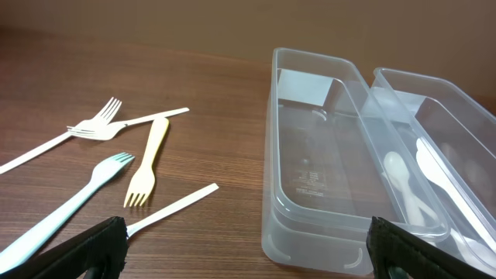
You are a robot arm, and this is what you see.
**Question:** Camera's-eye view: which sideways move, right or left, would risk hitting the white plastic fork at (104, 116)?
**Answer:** left

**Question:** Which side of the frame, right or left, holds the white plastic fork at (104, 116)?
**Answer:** left

